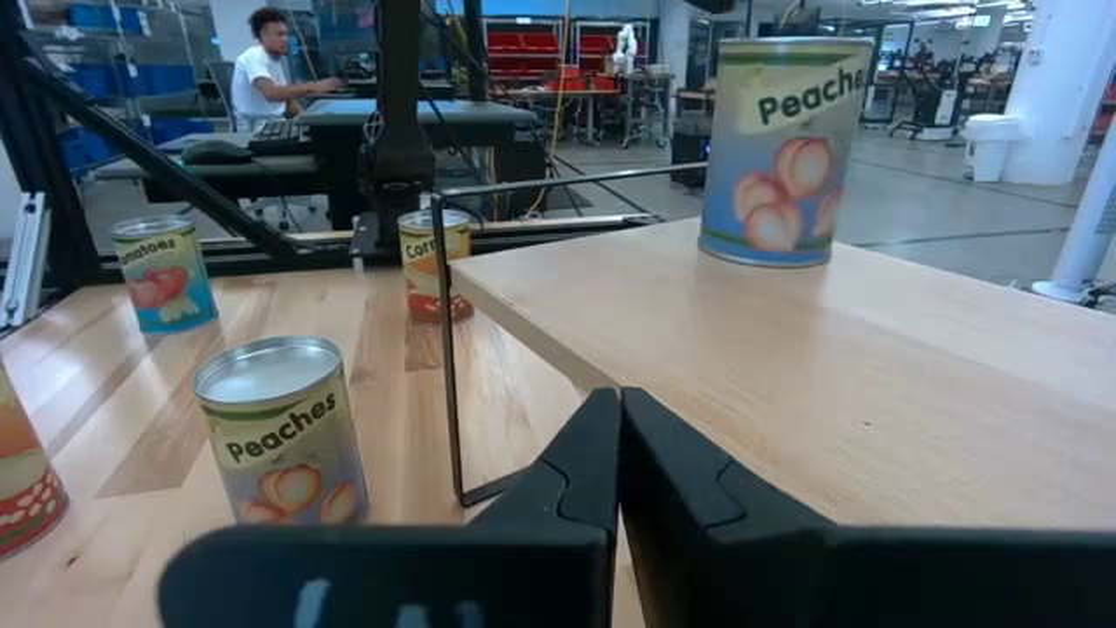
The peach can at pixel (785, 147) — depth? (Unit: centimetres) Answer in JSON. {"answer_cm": 24.2}
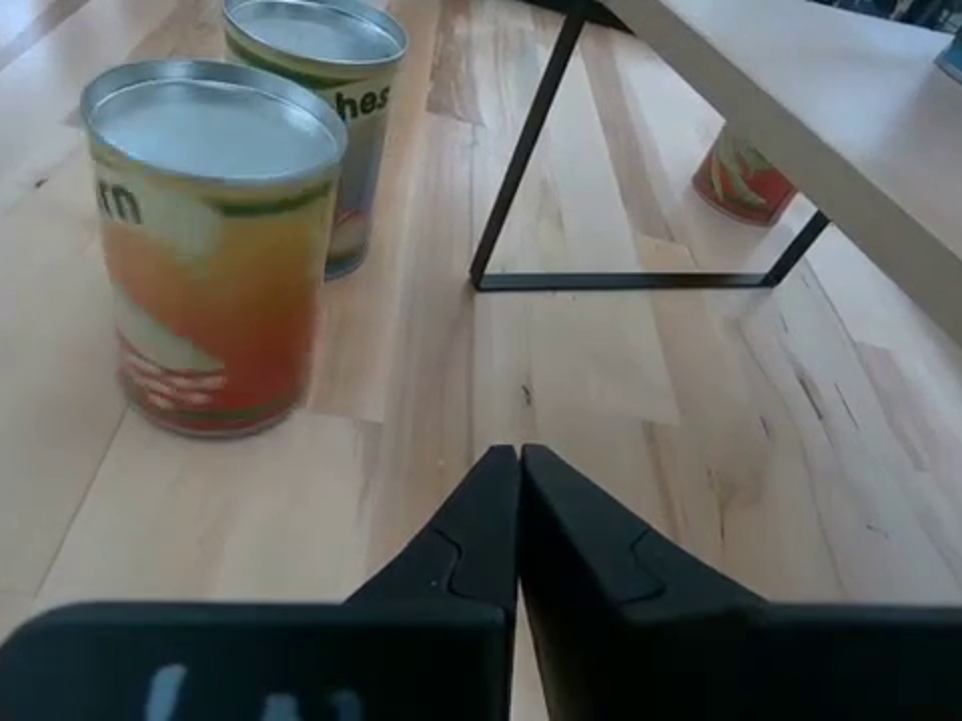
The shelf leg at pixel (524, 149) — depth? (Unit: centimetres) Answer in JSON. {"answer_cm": 26.0}
